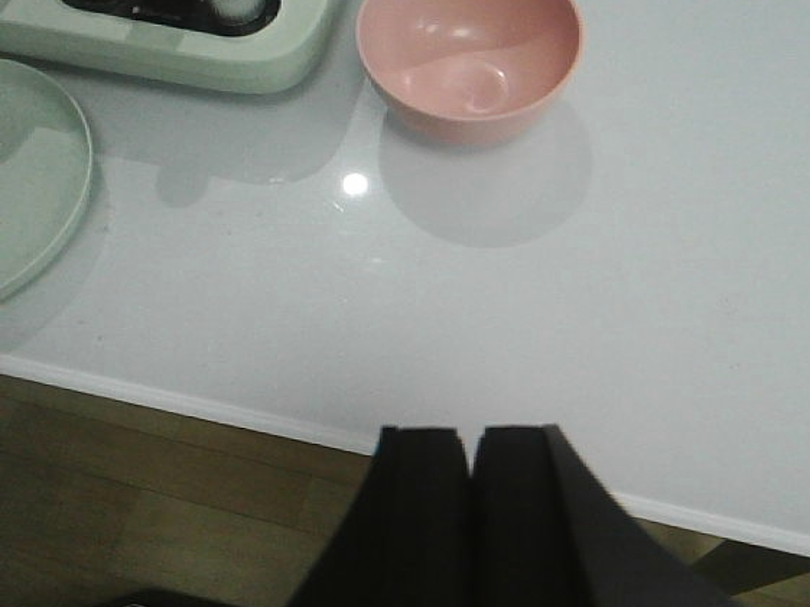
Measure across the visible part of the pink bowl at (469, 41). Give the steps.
Actual size: about 12.7 cm
Opposite edges: (360, 51), (579, 51)
Size in the image = 579 - 360 = 219 px
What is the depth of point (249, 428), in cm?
37.8
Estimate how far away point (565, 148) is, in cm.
45.5
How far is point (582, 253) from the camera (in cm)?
42.3
